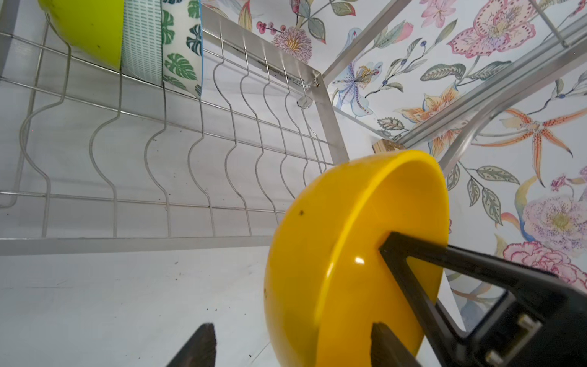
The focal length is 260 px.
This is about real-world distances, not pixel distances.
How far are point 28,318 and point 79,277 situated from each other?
1.33 inches

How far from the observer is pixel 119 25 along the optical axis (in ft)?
0.661

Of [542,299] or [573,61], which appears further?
[573,61]

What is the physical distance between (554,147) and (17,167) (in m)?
0.852

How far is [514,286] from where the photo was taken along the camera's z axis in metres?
0.111

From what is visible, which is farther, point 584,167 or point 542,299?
point 584,167

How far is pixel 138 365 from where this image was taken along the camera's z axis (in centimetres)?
19.5

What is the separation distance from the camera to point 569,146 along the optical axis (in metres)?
0.535

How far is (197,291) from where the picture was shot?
0.803 feet

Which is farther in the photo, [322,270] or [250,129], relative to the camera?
[250,129]

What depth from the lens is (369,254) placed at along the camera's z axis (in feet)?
0.545

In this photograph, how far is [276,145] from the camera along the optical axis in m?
0.407

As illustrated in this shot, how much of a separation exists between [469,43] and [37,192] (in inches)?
29.22

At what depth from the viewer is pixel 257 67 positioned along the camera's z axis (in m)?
0.410

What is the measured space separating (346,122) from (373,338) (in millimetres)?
552

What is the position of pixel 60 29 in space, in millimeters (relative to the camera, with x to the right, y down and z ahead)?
(-181, -111, 205)

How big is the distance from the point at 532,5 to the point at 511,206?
0.379 m

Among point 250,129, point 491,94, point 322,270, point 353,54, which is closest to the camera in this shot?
point 322,270

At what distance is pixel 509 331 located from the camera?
11.1 centimetres

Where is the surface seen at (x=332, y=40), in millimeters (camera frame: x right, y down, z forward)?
(77, -264, 523)

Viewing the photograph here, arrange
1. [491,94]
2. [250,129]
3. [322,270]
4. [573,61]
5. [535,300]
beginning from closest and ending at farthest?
1. [322,270]
2. [535,300]
3. [573,61]
4. [250,129]
5. [491,94]

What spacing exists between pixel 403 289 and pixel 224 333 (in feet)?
0.590

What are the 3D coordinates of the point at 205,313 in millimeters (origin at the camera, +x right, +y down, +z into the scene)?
(-83, 116, 240)
